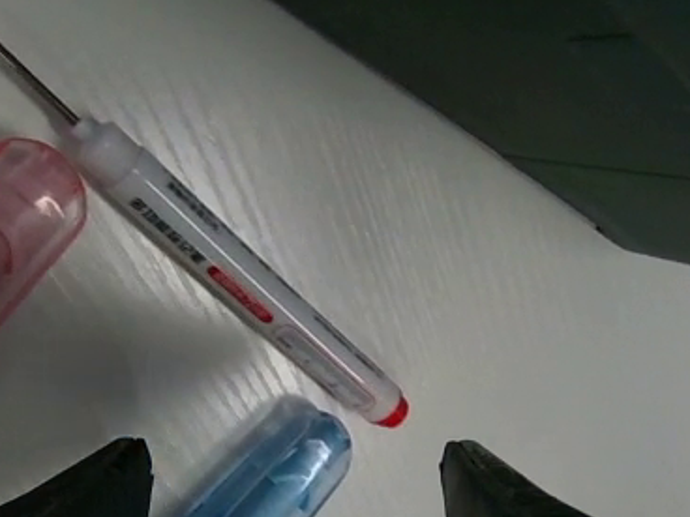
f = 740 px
so is the white pen left of the tool tip or what
Yes or no?
yes
Find the distance between the white pen and the camera.
14.3 cm
